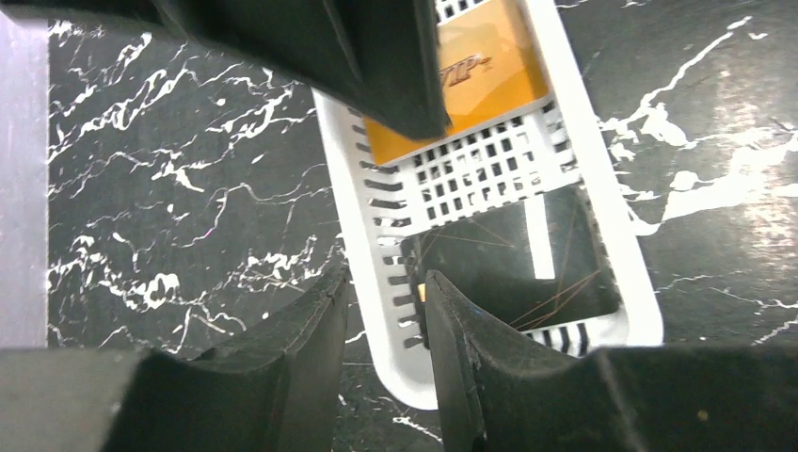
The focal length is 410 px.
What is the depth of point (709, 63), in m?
0.16
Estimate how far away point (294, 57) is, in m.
0.12
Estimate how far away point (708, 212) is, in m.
0.15
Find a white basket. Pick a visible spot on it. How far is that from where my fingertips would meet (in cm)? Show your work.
Where the fingertips would meet: pixel (385, 278), depth ~ 14.9 cm
White basket: pixel (522, 159), depth ~ 18.6 cm
Ahead = object depth - fingertip depth = 18.6 - 14.9 = 3.7 cm
Right of the fingertips ~ 6.2 cm
Down from the fingertips ~ -5.0 cm
Distance = sqrt(ahead**2 + right**2 + down**2) = sqrt(3.7**2 + 6.2**2 + (-5.0)**2) = 8.8 cm
